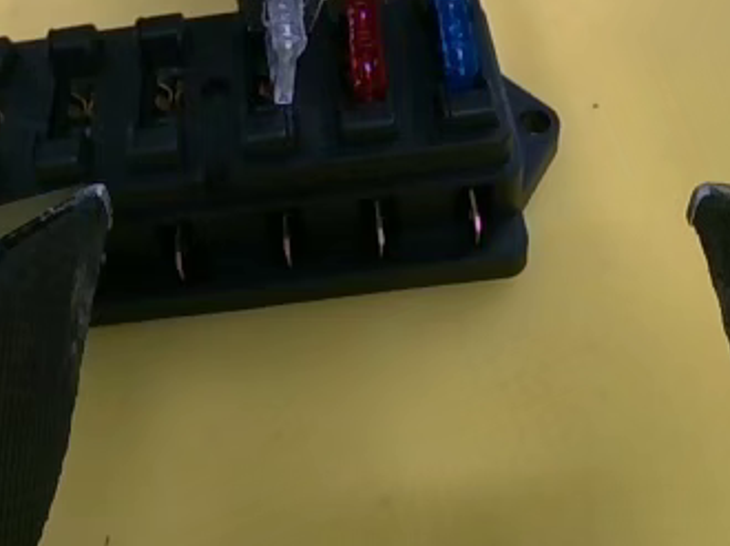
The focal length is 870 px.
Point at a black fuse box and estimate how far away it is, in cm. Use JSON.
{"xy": [253, 202], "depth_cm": 13.2}
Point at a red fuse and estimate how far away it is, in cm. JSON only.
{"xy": [359, 7], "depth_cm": 14.1}
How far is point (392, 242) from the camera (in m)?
0.141
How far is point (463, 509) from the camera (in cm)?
12.2
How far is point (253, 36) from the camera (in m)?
0.144
